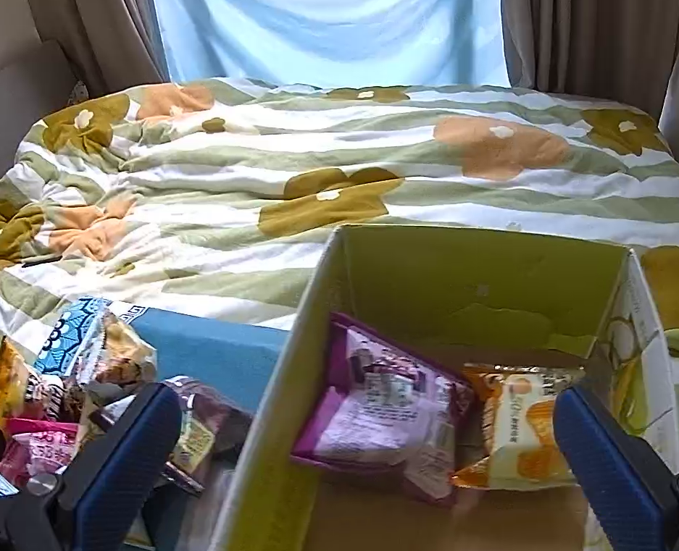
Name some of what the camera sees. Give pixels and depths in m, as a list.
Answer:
- purple snack bag (385, 413): 0.298 m
- green cardboard box (261, 464): 0.246 m
- orange snack bag (522, 439): 0.278 m

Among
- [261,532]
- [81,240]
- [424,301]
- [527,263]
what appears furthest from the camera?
[81,240]

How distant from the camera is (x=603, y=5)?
0.952 meters

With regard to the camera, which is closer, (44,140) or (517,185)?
(517,185)

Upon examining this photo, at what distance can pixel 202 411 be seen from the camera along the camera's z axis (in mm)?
330

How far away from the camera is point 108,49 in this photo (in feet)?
4.224

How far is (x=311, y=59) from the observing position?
4.660 feet

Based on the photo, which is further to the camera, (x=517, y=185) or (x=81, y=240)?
(x=81, y=240)

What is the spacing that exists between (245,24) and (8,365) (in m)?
1.404

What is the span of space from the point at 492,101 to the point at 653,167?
0.471 metres

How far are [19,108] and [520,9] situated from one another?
5.320 feet

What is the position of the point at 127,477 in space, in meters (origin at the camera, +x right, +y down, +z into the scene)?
(-0.047, 0.045, 0.084)

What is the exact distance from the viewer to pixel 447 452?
28.9cm

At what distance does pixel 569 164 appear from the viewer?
32.61 inches

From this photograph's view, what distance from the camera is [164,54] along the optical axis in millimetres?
1432

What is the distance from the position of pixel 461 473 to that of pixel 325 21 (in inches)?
56.62

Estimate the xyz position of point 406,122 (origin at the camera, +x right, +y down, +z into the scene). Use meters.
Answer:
(0.153, -0.356, 0.986)

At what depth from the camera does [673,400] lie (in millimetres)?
211
